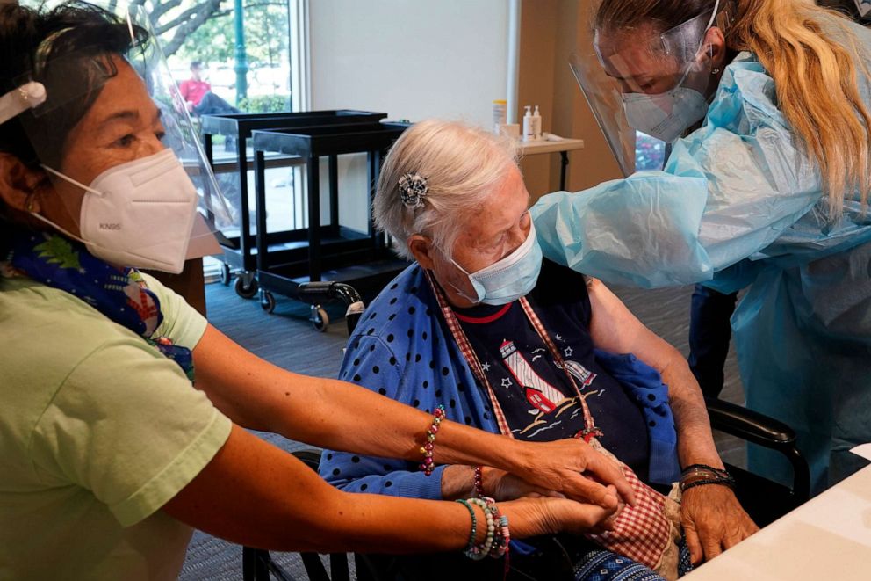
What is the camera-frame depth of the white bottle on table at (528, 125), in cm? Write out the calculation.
Edge pixels: (528, 105), (528, 140)
Real size across the line of sight: about 20.1 cm
Size in the image = 140 - 105 = 35 px
Focal length: about 810 px
Depth = focal length * real size / size in the image = 810 * 20.1 / 35 = 465.2 cm
